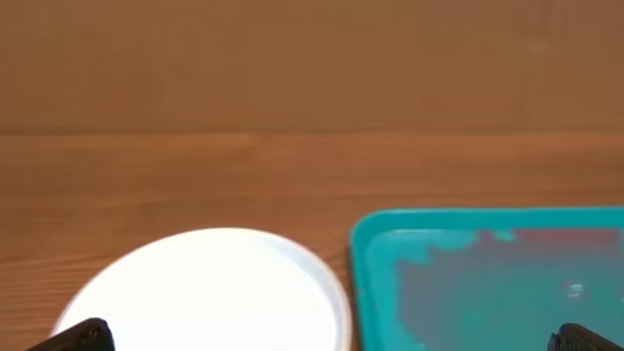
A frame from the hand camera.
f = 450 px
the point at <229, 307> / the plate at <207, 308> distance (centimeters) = 1.5
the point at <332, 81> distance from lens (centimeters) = 58.7
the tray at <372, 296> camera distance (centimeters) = 33.5
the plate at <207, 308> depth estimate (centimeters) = 31.9
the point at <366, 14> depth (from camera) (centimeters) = 55.0
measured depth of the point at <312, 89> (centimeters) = 59.2
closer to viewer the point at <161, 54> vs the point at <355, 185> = point at <355, 185>
